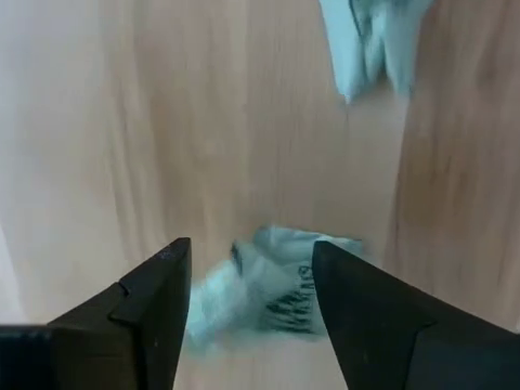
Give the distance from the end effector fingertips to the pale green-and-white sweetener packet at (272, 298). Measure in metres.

0.013

